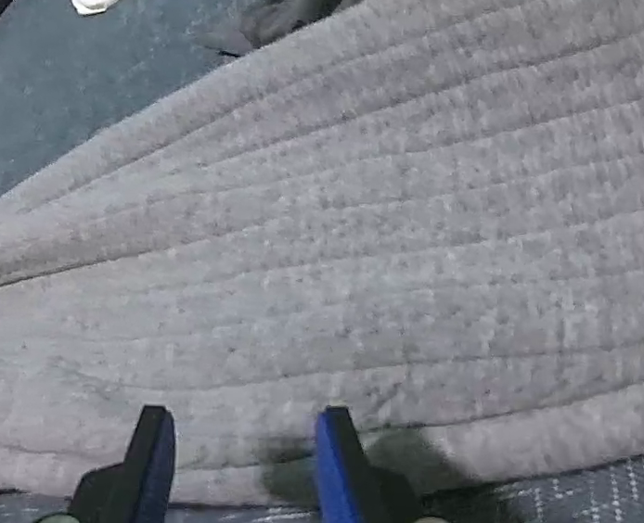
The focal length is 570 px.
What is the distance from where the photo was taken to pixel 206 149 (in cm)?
21.1

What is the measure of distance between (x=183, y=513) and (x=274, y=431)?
0.055 metres

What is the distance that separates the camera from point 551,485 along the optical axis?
11.7 cm

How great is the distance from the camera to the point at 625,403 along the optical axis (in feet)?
0.350

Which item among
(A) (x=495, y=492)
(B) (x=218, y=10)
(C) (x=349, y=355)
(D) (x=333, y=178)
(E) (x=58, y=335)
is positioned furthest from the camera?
(B) (x=218, y=10)

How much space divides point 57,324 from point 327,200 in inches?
5.01

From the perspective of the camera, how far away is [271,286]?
169 mm

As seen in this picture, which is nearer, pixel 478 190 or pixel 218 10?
pixel 478 190

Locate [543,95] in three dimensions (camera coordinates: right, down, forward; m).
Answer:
(0.065, -0.048, 0.153)

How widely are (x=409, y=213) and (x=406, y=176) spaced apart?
1.3cm

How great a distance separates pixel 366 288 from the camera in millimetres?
154

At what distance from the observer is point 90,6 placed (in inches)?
18.19

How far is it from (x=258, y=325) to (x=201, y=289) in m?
0.031

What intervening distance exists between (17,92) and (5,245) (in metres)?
0.309

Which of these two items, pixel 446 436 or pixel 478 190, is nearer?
pixel 446 436

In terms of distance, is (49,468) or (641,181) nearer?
(641,181)

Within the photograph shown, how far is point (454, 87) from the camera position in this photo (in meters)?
0.168

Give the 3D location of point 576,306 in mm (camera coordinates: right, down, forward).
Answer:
(59, 10, 122)

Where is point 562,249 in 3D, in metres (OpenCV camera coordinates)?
(0.059, -0.003, 0.131)

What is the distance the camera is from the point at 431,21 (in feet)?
0.561

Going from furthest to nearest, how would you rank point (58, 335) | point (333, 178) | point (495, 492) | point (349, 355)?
point (58, 335) > point (333, 178) > point (349, 355) > point (495, 492)

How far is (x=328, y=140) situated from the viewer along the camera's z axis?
18.8 cm

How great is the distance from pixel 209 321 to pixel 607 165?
0.125 meters
